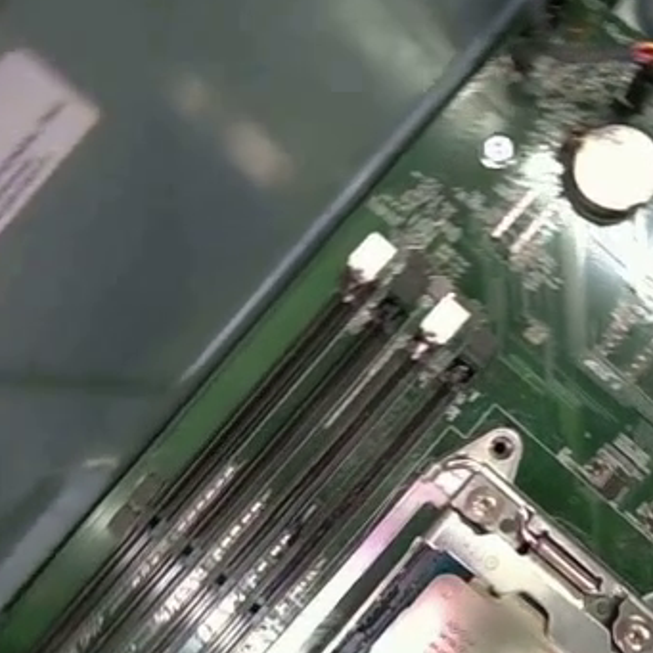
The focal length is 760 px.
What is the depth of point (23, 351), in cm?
10.0
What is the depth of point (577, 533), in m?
0.180
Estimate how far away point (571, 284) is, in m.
0.179
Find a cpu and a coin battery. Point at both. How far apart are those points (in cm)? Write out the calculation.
Cpu: pixel (443, 630), depth ~ 17.1 cm
Coin battery: pixel (615, 167), depth ~ 17.4 cm
Gap across the image ~ 11.3 cm
Depth gap = 17.4 - 17.1 = 0.3 cm
Distance = sqrt(gap across the image**2 + depth gap**2) = sqrt(11.3**2 + 0.3**2) = 11.3 cm
